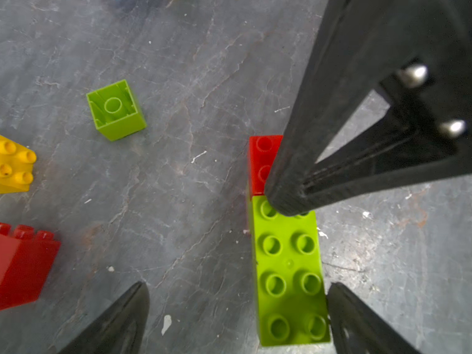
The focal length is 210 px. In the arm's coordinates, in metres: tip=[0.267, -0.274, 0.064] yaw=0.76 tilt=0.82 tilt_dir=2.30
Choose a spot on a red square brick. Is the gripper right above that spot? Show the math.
Red square brick: pixel (258, 163)
Spot straight below the gripper: (235, 287)
Error right in the image ≈ 0.010 m
Error up in the image ≈ 0.062 m
Image right, in the arm's axes = (cos(yaw), sin(yaw)) = (cos(0.76), sin(0.76)) = (0.725, 0.689)
Image up, in the arm's axes = (-sin(yaw), cos(yaw)) = (-0.689, 0.725)
Move = error right × image right + error up × image up = 0.010 × (0.725, 0.689) + 0.062 × (-0.689, 0.725) = (-0.035, 0.052) m
Goal = tip + move = (0.267, -0.274) + (-0.035, 0.052) = (0.232, -0.222) m
Distance to move = √((-0.035)² + 0.052²) = 0.063 m
Lined up (within 0.02 m)? 0.063 ≥ 0.02, so no
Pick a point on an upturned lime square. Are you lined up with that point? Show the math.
Upturned lime square: pixel (116, 108)
Spot straight below the gripper: (235, 287)
Error right in the image ≈ -0.097 m
Error up in the image ≈ 0.123 m
Image right, in the arm's axes = (cos(yaw), sin(yaw)) = (cos(0.76), sin(0.76)) = (0.725, 0.689)
Image up, in the arm's axes = (-sin(yaw), cos(yaw)) = (-0.689, 0.725)
Move = error right × image right + error up × image up = -0.097 × (0.725, 0.689) + 0.123 × (-0.689, 0.725) = (-0.155, 0.022) m
Goal = tip + move = (0.267, -0.274) + (-0.155, 0.022) = (0.112, -0.252) m
Distance to move = √((-0.155)² + 0.022²) = 0.157 m
Lined up (within 0.02 m)? 0.157 ≥ 0.02, so no
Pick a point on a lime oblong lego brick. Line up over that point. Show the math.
Lime oblong lego brick: pixel (289, 272)
Spot straight below the gripper: (235, 287)
Error right in the image ≈ 0.023 m
Error up in the image ≈ 0.011 m
Image right, in the arm's axes = (cos(yaw), sin(yaw)) = (cos(0.76), sin(0.76)) = (0.725, 0.689)
Image up, in the arm's axes = (-sin(yaw), cos(yaw)) = (-0.689, 0.725)
Move = error right × image right + error up × image up = 0.023 × (0.725, 0.689) + 0.011 × (-0.689, 0.725) = (0.009, 0.024) m
Goal = tip + move = (0.267, -0.274) + (0.009, 0.024) = (0.276, -0.250) m
Distance to move = √(0.009² + 0.024²) = 0.026 m
Lined up before moving (within 0.02 m)? 0.026 ≥ 0.02, so no
